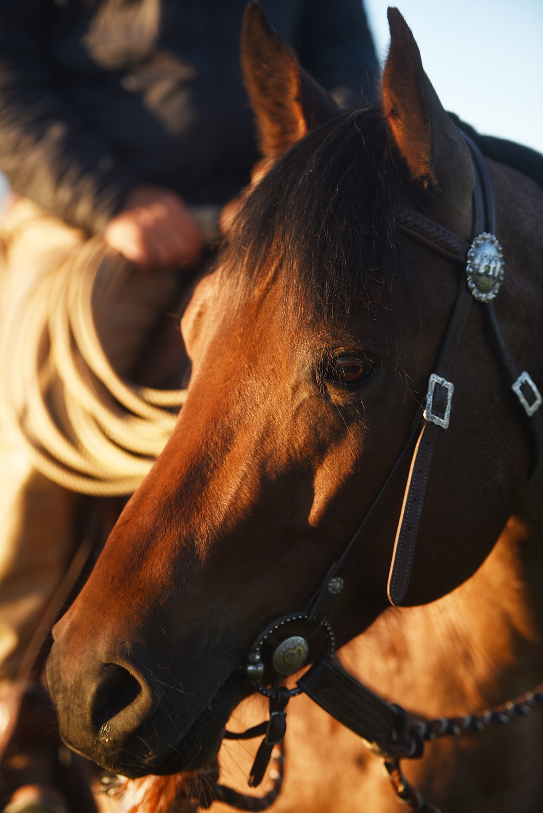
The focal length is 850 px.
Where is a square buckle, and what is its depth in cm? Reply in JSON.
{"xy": [433, 401], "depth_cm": 63.1}
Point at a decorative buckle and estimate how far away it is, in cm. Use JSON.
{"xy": [484, 267], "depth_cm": 65.7}
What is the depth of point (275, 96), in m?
0.781
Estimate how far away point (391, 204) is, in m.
0.634
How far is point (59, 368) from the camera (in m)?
0.912
